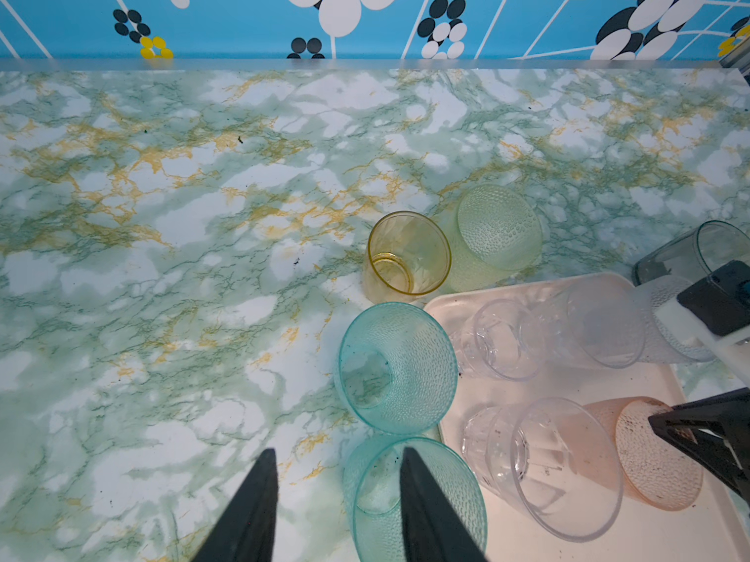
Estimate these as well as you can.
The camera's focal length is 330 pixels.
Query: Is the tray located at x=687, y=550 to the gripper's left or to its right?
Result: Right.
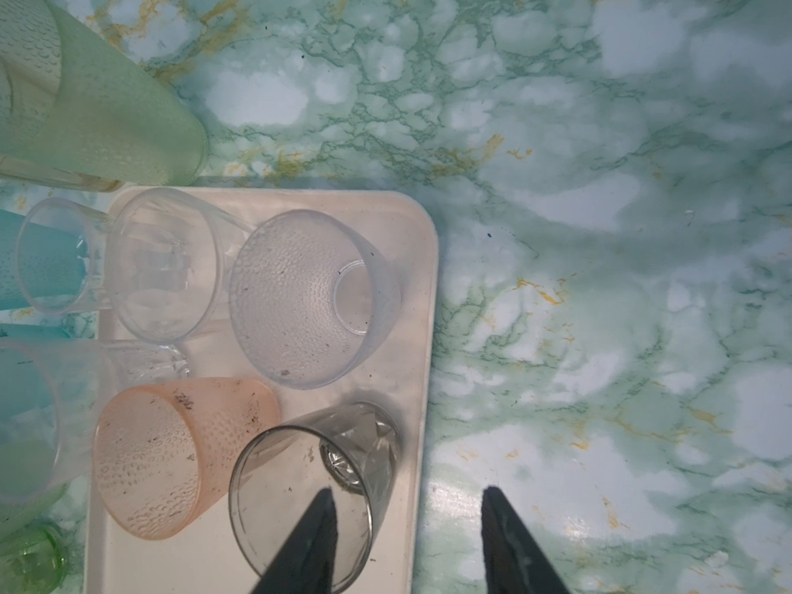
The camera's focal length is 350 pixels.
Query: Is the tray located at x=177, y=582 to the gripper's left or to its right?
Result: Left.
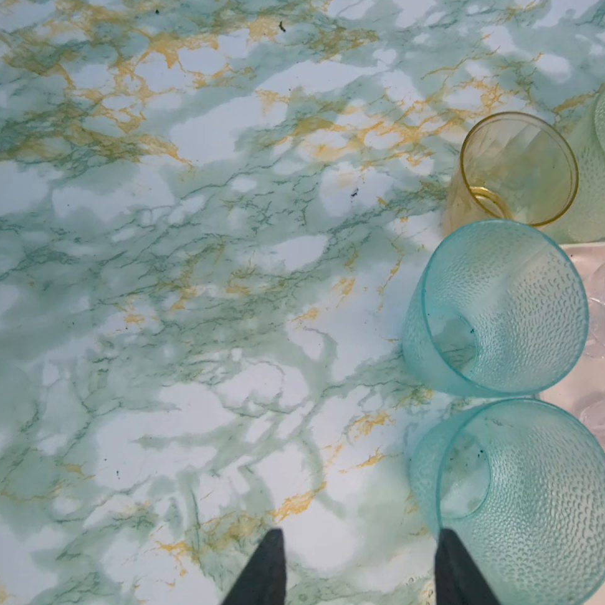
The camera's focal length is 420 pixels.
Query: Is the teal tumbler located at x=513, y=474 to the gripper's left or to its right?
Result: Right.
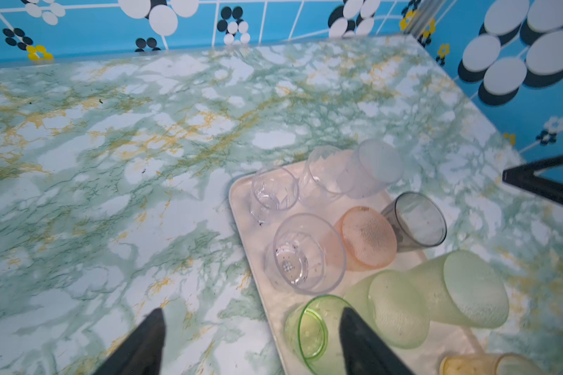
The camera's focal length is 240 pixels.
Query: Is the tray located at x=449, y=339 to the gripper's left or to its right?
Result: Right.
